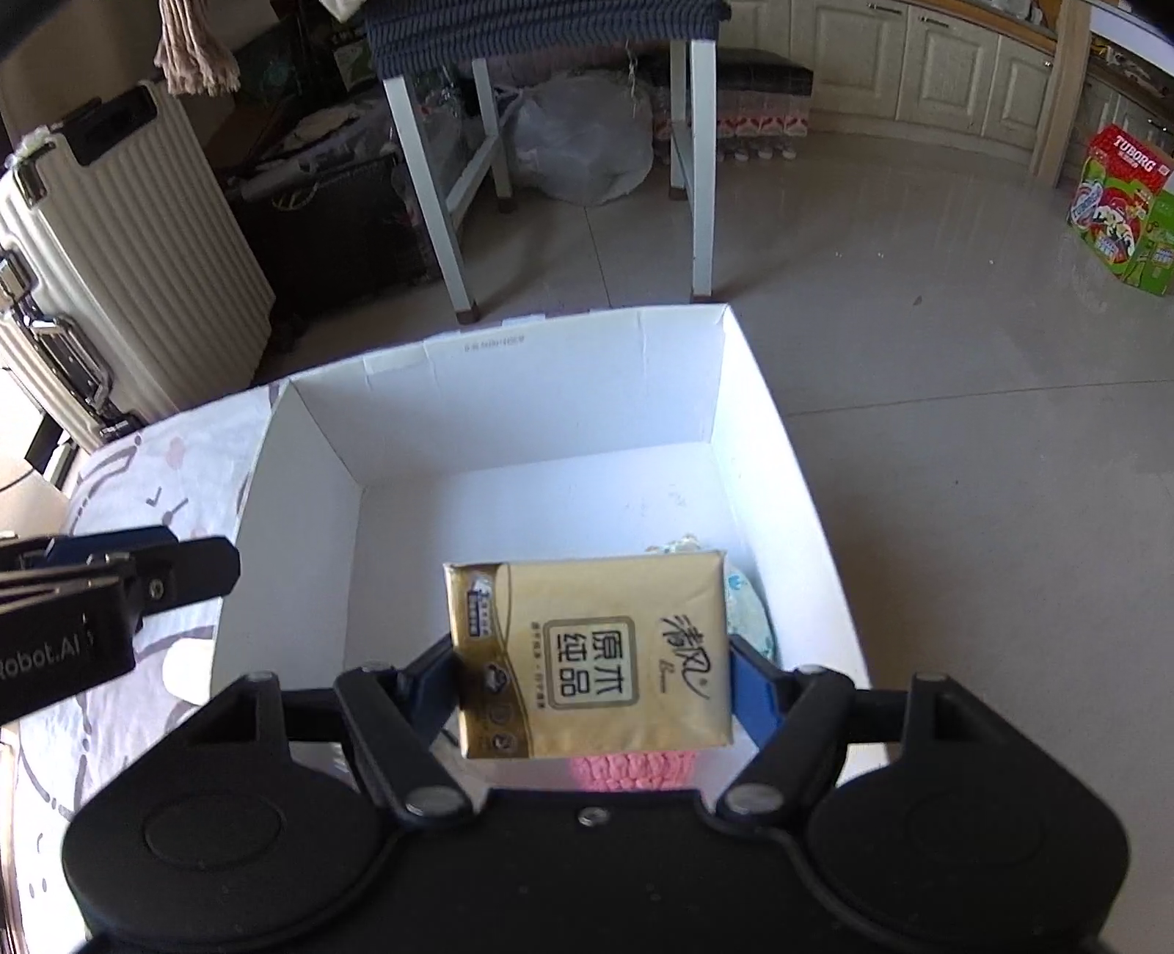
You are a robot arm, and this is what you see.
- To get to the white box at (633, 428), which way along the depth axis does the tan tissue pack move, closer to the camera or farther from it?
= farther
- if the fingers only open to 3.8 centimetres, is the tan tissue pack too wide for them?
= yes
- In the image, should the tan tissue pack move up or down to reach the white box at (633, 428)?
= up
